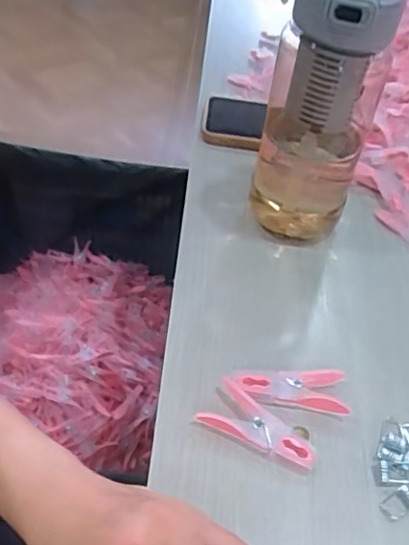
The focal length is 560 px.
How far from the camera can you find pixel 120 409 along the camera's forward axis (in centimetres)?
91.9

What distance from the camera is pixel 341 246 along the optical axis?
506mm

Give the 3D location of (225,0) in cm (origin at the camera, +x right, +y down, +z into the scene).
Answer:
(3.3, -38.6, 89.6)

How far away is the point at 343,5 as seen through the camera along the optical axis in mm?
380

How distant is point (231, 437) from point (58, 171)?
90.7 centimetres

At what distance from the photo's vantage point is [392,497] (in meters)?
0.330

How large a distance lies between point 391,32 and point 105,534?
0.357 meters

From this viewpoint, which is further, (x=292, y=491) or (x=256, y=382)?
(x=256, y=382)

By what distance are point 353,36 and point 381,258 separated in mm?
188

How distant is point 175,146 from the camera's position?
74.38 inches

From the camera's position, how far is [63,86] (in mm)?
2086

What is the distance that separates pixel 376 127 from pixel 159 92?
5.507 feet

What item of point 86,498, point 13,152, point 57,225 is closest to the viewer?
point 86,498

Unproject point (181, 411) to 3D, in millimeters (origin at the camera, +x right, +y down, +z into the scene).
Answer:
(-15, 93, 366)

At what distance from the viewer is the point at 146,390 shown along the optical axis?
0.945 m

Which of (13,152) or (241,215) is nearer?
(241,215)

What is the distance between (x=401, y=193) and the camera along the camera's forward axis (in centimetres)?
55.7

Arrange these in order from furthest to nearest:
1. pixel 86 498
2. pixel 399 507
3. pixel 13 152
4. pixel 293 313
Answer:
pixel 13 152, pixel 293 313, pixel 399 507, pixel 86 498

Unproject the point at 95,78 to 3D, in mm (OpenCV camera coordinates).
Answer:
(-362, -635, 2067)

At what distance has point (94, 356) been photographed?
94.5cm

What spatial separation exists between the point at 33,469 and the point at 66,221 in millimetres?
993

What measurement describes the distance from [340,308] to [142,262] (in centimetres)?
87.3

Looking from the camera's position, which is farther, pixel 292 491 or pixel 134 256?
pixel 134 256
